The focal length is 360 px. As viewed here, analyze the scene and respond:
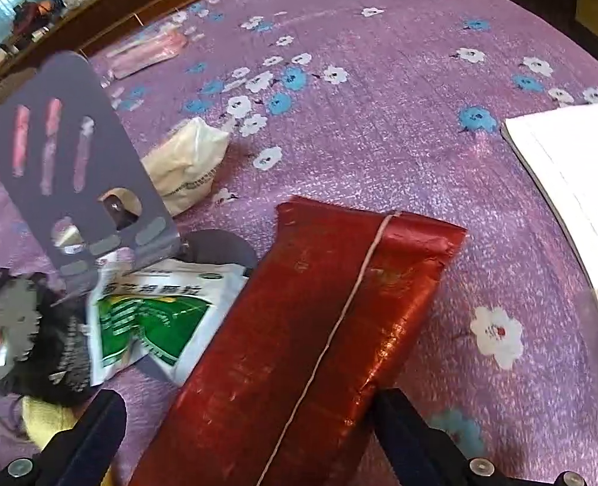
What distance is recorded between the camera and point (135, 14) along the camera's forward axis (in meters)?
0.771

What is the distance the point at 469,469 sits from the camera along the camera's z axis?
0.064 meters

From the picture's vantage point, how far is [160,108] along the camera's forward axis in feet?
0.765

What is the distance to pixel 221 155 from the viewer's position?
0.597 ft

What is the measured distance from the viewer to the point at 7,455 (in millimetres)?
109

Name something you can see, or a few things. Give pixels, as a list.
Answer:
- grey metal bracket (73, 170)
- green-white sachet (149, 323)
- red foil packet (302, 364)

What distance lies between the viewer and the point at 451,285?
12.6 cm

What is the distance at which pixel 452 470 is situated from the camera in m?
0.064

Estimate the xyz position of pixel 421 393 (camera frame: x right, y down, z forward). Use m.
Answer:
(0.042, 0.047, 0.108)

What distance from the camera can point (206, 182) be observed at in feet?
0.575
